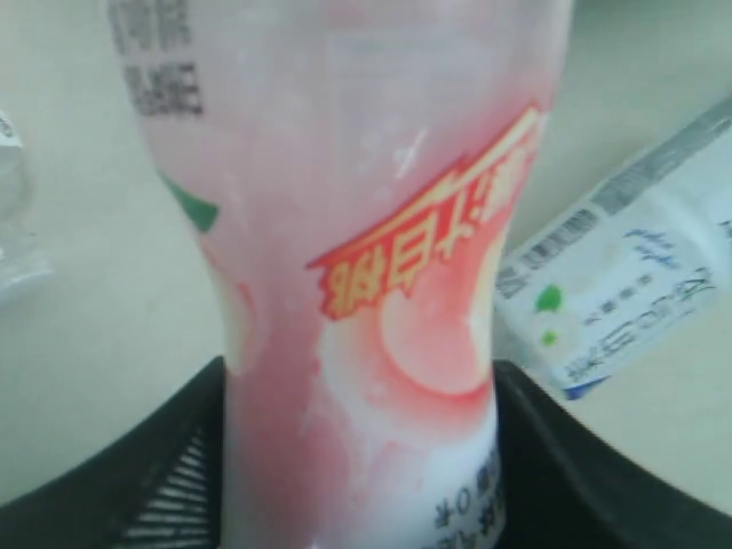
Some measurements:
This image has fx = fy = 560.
(1) Which is closer to where the photo was taken from, the surface at (452, 451) or the surface at (148, 312)?
A: the surface at (148, 312)
B: the surface at (452, 451)
Solution: B
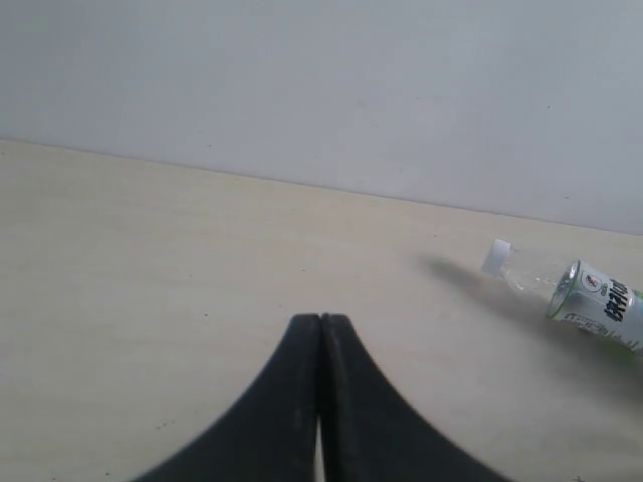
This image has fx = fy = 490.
(2) Which is closer to where the photo was taken from, the surface at (372, 445) or the surface at (503, 75)?
A: the surface at (503, 75)
B: the surface at (372, 445)
Solution: B
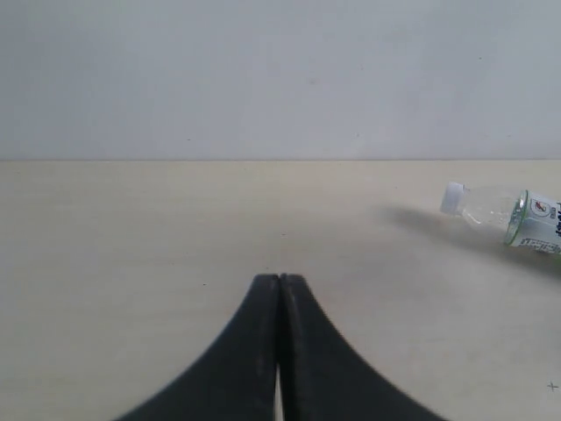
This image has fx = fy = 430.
(3) Which is closer to where the photo was taken from, the surface at (476, 297) or the surface at (501, 158)?
A: the surface at (476, 297)
B: the surface at (501, 158)
Solution: A
